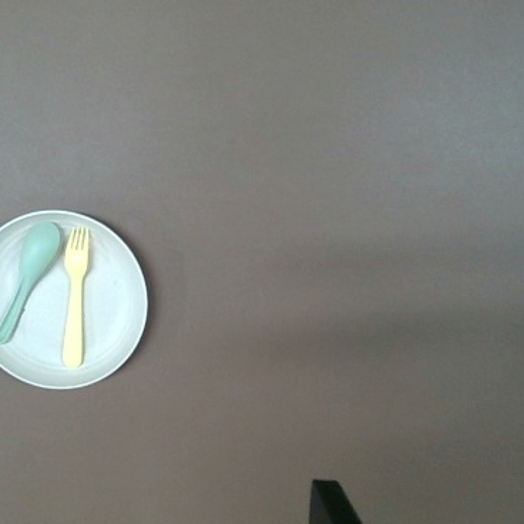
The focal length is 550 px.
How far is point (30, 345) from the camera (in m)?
0.635
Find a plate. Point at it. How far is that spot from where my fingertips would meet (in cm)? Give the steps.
Where the fingertips would meet: at (149, 510), depth ≈ 16.4 cm
Plate: at (116, 298), depth ≈ 62.3 cm
Forward = object depth − fingertip depth = 62.3 − 16.4 = 45.9 cm
Right of the fingertips ≈ -6.6 cm
Down from the fingertips ≈ -6.7 cm
Distance = √(forward² + right² + down²) = √(45.9² + (-6.6)² + (-6.7)²) = 46.9 cm
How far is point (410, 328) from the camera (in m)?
0.624
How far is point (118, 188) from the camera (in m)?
0.606
